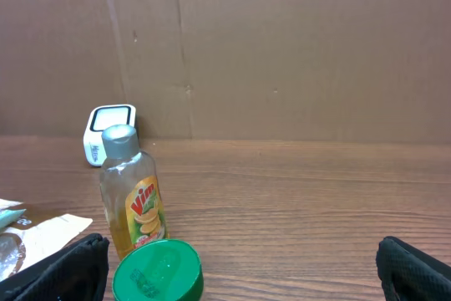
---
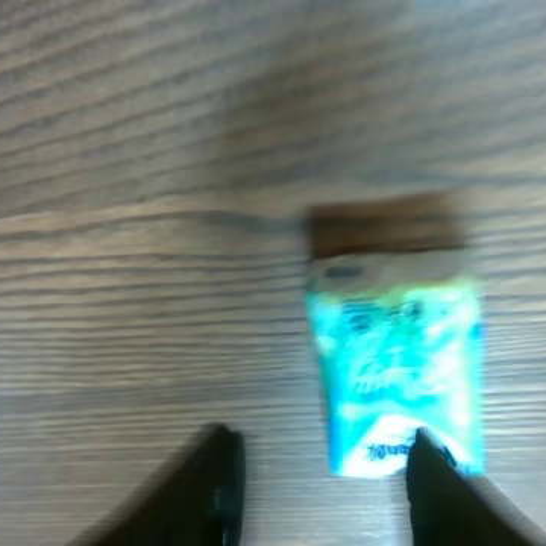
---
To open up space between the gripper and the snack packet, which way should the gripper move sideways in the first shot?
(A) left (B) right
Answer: B
